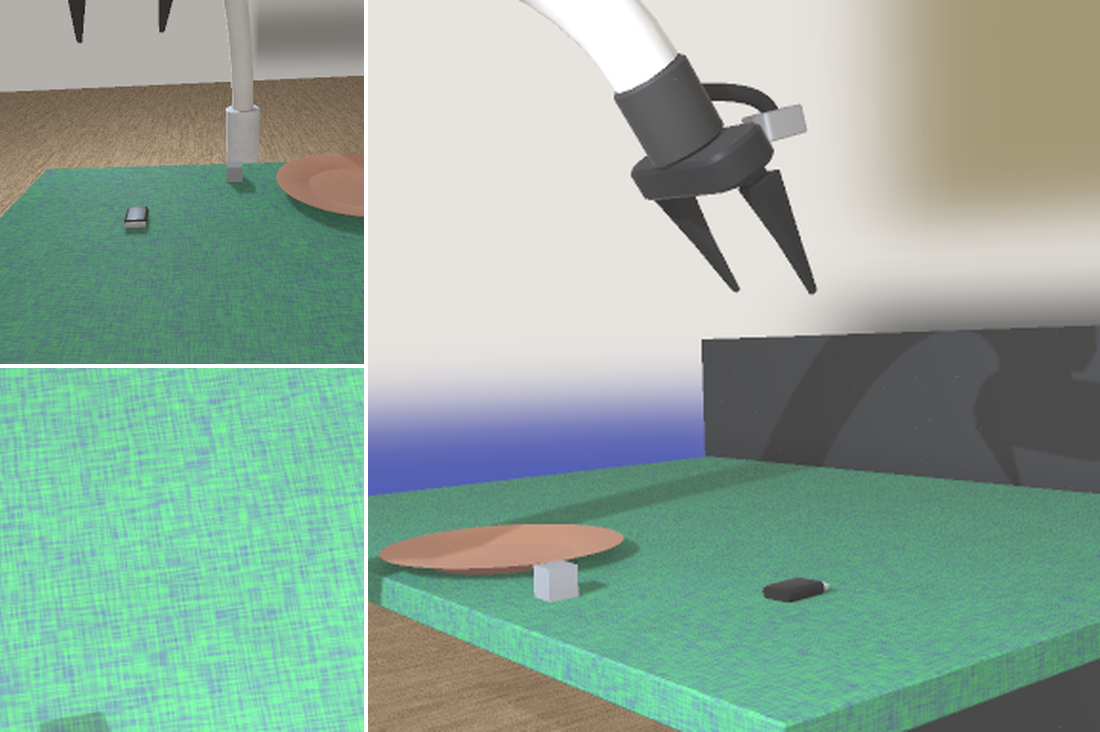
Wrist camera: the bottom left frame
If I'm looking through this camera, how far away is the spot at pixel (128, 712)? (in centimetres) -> 37.0cm, roughly.
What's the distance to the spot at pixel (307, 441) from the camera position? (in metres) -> Depth: 0.421m.
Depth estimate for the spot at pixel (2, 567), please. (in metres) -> About 0.387m from the camera.
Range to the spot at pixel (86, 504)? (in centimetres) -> Somewhere near 40.1cm.
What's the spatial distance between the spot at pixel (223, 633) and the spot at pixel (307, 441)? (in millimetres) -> Close to 108mm.
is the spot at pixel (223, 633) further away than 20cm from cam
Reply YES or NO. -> YES.
